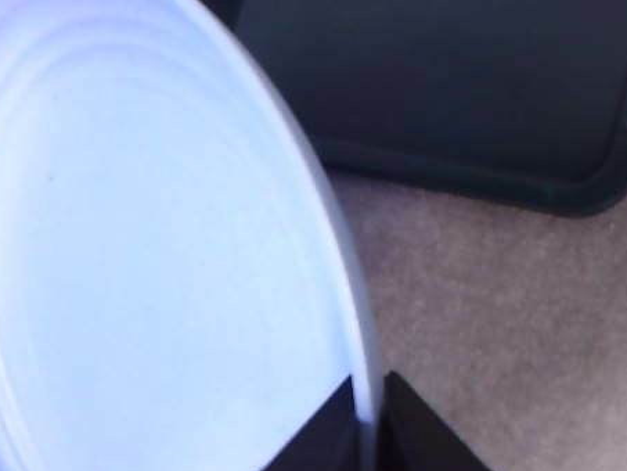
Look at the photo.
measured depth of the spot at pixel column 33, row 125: 179 mm
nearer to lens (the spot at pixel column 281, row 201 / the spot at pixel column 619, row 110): the spot at pixel column 281, row 201
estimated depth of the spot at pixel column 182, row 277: 152 mm
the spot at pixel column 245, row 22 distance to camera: 328 mm
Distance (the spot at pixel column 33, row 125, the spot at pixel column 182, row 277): 65 mm
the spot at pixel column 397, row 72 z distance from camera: 287 mm
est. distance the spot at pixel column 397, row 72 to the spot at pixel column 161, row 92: 169 mm
